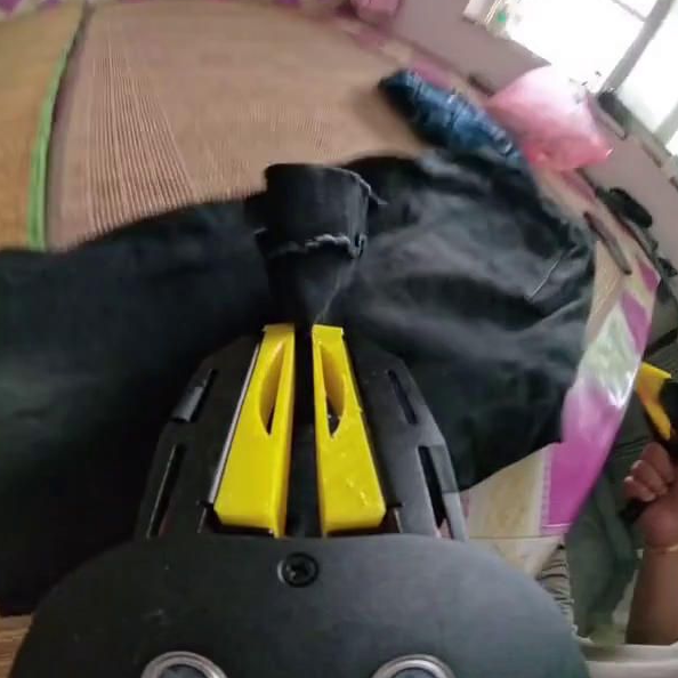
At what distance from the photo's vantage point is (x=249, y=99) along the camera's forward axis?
1.455 ft

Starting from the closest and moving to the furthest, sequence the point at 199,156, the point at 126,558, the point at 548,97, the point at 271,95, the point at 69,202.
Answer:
the point at 126,558, the point at 69,202, the point at 199,156, the point at 271,95, the point at 548,97

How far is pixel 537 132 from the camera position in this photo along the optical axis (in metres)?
0.749

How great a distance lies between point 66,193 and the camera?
0.243m

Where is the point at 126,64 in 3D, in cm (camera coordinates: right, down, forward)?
(-42.0, -55.7, 41.0)

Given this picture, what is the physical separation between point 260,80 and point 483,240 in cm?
51.7

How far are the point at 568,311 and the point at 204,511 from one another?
1.645 ft

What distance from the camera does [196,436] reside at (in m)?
0.075

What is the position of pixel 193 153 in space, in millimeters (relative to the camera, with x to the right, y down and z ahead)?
(-179, -232, 336)

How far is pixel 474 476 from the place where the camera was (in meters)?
0.261

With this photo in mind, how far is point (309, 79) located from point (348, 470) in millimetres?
777

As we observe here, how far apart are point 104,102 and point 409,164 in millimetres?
482

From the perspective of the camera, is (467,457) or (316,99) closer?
(467,457)

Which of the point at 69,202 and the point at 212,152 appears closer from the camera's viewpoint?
the point at 69,202

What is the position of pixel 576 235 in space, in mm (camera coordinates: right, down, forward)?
(457, -187, 502)

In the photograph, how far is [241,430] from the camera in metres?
0.079

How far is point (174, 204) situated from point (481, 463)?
392 millimetres

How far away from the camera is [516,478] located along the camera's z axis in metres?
0.307

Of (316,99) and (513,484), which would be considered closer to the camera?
(513,484)

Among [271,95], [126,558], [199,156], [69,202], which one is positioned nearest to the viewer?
[126,558]

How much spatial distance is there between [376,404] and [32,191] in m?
0.407

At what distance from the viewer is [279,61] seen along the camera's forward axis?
0.585 meters

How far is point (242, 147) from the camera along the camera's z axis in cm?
37.1
